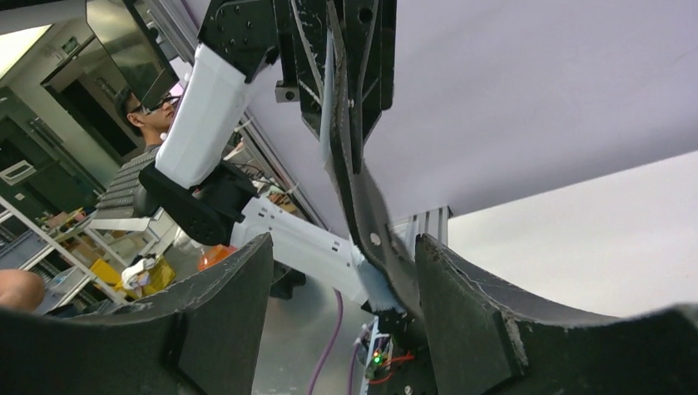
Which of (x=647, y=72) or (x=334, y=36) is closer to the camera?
(x=334, y=36)

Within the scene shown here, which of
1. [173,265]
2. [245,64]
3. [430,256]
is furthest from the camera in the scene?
[173,265]

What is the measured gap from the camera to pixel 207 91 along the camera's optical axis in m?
0.342

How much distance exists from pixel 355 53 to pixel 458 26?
1.523 ft

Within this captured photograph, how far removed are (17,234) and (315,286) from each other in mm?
3361

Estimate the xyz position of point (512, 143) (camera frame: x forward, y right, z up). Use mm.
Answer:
(657, 299, 99)

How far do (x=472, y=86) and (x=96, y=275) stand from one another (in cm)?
389.8

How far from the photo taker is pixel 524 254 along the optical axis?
566 millimetres

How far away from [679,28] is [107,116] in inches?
199.56

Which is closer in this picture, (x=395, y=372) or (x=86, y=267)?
(x=395, y=372)

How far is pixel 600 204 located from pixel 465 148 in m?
0.236

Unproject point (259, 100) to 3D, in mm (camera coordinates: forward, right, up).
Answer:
(724, -181, 196)

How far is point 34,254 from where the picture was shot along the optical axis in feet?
9.588

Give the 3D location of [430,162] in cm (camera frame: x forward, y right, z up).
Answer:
(72.1, 16.3, 7.0)

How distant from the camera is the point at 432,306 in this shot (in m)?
0.119

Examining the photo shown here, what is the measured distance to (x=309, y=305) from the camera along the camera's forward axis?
74.0 centimetres

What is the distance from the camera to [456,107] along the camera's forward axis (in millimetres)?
642

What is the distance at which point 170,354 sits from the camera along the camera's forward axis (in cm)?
6.3

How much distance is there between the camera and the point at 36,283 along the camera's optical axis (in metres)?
0.849

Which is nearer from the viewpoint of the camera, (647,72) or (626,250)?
(626,250)

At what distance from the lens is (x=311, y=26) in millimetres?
184

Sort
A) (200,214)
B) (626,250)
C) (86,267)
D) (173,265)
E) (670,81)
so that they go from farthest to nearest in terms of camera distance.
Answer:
1. (173,265)
2. (86,267)
3. (670,81)
4. (626,250)
5. (200,214)

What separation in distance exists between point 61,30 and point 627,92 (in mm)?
5144
